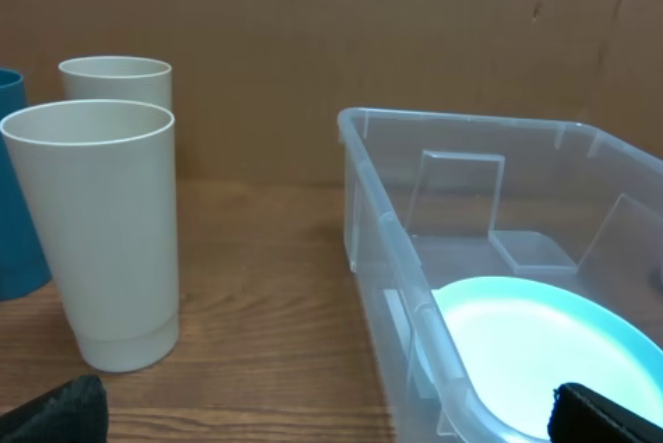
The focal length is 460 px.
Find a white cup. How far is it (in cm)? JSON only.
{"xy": [90, 146], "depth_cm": 22.3}
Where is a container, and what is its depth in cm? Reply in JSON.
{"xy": [505, 199], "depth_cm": 50.2}
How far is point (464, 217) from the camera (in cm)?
50.5
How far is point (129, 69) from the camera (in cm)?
41.1
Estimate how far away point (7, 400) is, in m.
0.284
